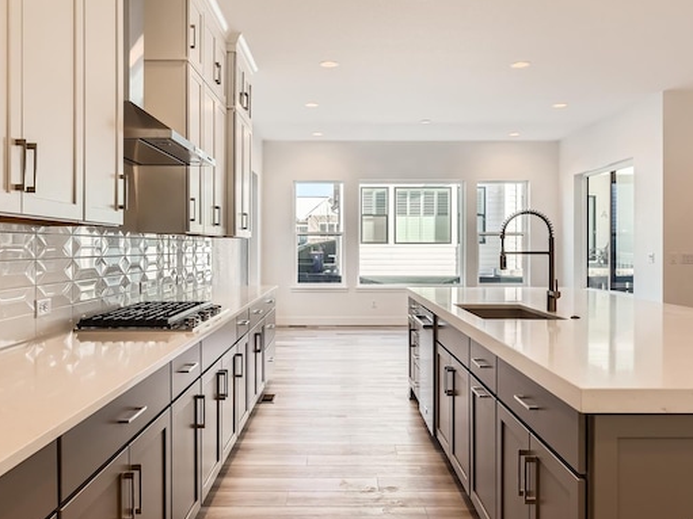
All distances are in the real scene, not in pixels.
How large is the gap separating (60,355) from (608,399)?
5.37 feet

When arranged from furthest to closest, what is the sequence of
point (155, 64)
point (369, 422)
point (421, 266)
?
point (421, 266) > point (369, 422) > point (155, 64)

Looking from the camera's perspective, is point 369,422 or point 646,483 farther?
point 369,422

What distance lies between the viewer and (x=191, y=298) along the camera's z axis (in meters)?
3.80

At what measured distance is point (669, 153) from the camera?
17.6 ft

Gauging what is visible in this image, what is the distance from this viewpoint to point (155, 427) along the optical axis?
1.66 metres

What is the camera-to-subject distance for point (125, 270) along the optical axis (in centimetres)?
287

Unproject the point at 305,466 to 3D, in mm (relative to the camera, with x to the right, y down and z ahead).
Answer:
(-234, 1192, 2928)

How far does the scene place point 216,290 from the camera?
4.48 m

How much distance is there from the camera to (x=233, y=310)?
2936 millimetres

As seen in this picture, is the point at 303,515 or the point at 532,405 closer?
the point at 532,405

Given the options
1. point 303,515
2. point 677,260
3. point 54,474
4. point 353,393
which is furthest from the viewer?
point 677,260

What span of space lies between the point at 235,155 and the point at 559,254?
591cm

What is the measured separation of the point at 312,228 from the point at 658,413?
7.13m

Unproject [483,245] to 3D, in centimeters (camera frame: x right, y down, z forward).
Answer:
(220, -22, 817)

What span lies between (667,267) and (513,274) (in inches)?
117

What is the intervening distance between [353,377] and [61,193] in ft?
12.1

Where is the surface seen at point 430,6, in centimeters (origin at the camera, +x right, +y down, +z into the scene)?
(57, -171, 339)

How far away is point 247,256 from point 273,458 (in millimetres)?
4666

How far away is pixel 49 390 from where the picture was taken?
1.28 meters

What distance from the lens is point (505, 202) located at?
8.24m

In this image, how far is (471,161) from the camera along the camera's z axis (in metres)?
8.06

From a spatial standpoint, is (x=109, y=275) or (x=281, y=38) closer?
(x=109, y=275)
